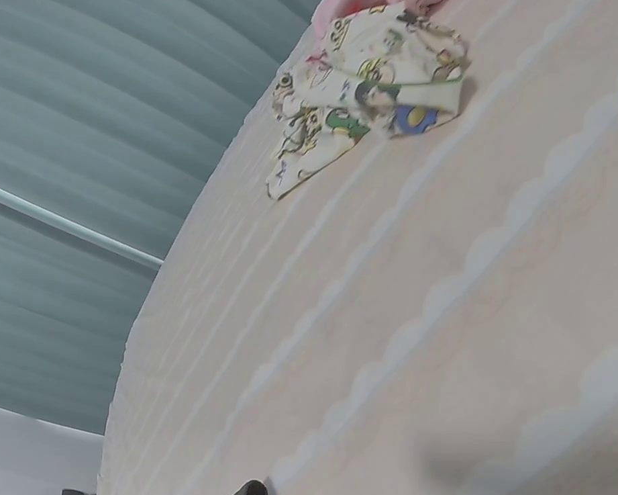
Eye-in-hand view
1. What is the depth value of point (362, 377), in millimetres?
166 mm
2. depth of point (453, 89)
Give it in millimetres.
200 mm
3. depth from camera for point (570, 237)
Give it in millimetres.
111 mm
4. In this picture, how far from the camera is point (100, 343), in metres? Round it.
1.87 m
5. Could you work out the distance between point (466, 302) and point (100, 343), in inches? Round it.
87 in
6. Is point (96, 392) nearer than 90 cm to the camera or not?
Nope
